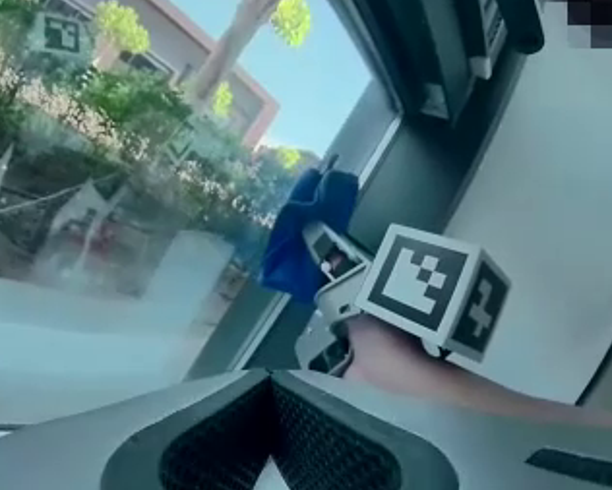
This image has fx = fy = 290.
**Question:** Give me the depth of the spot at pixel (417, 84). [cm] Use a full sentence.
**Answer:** The spot at pixel (417, 84) appears at a camera distance of 35.4 cm.

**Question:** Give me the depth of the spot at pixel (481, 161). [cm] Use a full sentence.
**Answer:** Measured from the camera, the spot at pixel (481, 161) is 38.3 cm away.

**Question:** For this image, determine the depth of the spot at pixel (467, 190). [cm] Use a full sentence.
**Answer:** The z-distance from the camera to the spot at pixel (467, 190) is 38.7 cm.

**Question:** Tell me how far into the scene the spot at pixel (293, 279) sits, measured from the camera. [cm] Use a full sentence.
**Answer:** From the lens, the spot at pixel (293, 279) is about 30.9 cm away.

